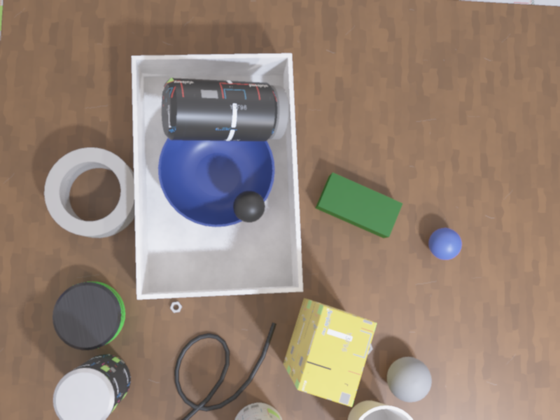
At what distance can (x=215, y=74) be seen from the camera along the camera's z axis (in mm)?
831

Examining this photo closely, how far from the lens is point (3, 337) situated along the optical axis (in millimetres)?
786

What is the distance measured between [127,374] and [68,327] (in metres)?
0.095

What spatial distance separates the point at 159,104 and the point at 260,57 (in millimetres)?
157

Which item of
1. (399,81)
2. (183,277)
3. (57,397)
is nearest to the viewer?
(57,397)

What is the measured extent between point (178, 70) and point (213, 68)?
0.046 meters

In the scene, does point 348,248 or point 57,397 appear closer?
point 57,397

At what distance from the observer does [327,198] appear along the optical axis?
31.74 inches

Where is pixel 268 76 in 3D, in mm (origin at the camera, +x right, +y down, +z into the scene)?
(-16, -184, 845)

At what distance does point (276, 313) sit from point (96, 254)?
0.251 meters

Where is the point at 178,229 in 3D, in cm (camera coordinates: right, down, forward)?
(-13.6, 2.7, 81.4)

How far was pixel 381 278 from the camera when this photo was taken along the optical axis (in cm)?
83.3

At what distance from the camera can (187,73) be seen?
823 millimetres

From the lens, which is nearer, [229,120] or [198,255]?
[229,120]

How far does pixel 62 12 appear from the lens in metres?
0.833

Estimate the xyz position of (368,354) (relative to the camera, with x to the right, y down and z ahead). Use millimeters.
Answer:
(119, 194, 822)

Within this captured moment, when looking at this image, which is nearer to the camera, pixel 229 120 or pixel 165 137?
pixel 229 120

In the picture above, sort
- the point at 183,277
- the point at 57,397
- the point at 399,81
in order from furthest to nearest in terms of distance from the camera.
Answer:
the point at 399,81, the point at 183,277, the point at 57,397

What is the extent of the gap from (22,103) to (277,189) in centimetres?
36.0

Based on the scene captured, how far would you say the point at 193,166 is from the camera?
2.690 feet

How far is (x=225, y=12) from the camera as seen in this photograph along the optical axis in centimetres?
85.2

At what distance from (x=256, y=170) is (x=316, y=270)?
0.158m

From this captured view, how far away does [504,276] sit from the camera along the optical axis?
0.847m
